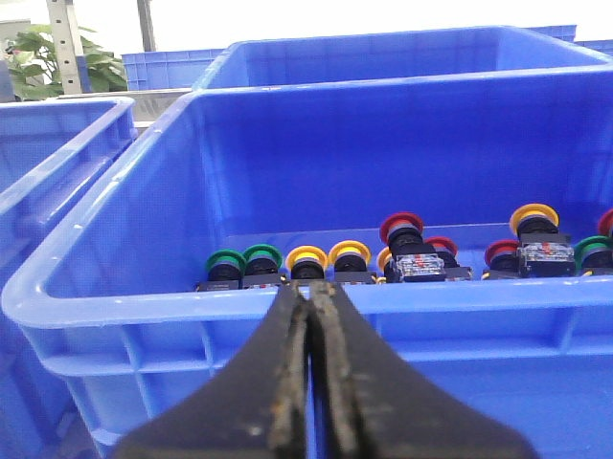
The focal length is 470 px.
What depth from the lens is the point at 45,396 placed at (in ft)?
0.929

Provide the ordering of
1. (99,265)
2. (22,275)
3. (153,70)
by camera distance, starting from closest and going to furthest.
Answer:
(22,275) < (99,265) < (153,70)

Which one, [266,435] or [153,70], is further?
[153,70]

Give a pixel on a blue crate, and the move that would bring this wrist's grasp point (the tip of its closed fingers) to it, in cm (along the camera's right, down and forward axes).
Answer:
[116, 301], offset (-6.9, 0.0, 5.7)

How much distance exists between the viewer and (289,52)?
70.8 cm

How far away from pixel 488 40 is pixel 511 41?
53 millimetres

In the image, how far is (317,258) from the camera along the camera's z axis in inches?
16.16

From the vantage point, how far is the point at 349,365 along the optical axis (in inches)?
2.98

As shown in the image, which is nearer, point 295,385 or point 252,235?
point 295,385

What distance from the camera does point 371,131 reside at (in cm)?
44.0

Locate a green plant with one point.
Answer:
[39, 90]

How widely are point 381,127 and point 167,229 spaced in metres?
0.217

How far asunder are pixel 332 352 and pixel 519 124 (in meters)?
0.418

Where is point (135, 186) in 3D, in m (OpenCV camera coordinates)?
(-0.103, -0.014, 0.284)

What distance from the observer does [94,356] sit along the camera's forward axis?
0.592 feet

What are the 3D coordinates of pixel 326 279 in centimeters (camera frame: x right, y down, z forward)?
(1.6, 5.7, 39.0)

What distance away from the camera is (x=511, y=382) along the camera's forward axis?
19.2cm

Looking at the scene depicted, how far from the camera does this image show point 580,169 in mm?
461

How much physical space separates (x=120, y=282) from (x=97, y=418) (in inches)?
2.93
